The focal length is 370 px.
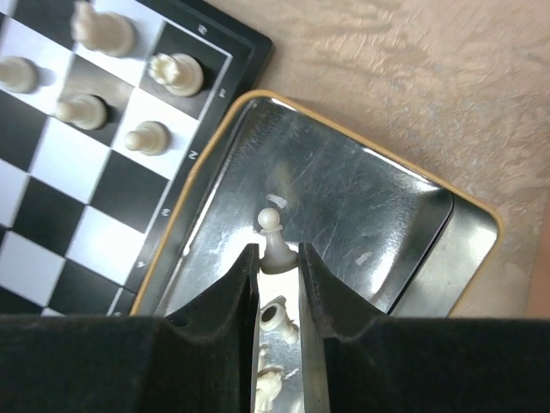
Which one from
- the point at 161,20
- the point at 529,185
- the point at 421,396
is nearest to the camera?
the point at 421,396

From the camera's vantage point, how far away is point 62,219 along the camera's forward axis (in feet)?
0.618

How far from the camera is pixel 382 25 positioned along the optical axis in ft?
0.568

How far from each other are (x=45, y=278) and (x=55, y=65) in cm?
10.7

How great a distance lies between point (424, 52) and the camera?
0.572 feet

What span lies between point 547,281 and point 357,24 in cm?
15.7

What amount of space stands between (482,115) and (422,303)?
9.5 cm

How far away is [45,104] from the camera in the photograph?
17.6 centimetres

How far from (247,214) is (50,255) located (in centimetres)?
10.4

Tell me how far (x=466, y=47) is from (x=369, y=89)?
0.048m

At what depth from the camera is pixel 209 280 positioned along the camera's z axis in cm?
20.4

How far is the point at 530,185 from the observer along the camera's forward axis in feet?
0.603

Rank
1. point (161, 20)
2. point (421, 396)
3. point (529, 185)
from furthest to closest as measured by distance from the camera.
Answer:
point (529, 185) → point (161, 20) → point (421, 396)

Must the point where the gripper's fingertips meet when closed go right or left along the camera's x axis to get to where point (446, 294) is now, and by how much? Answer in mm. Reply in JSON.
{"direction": "right", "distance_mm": 73}

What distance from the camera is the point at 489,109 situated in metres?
0.178

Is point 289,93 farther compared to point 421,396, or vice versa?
point 289,93

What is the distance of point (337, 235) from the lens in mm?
194

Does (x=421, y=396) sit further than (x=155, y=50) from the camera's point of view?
No

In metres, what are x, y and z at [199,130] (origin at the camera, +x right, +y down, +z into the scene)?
(-0.034, -0.035, 0.173)

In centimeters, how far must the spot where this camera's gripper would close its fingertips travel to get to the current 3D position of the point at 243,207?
5.1

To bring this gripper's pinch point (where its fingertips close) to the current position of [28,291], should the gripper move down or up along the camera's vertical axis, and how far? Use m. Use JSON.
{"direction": "down", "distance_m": 0.027}

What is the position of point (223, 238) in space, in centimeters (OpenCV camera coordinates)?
(-2.7, 1.7, 19.8)

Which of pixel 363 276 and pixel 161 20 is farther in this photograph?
pixel 363 276

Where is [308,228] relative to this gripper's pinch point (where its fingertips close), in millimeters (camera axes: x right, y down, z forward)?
(16, -6, 45)

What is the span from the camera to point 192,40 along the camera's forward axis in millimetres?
165

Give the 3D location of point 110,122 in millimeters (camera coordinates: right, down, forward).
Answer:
(-76, -39, 176)

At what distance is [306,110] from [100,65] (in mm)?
95
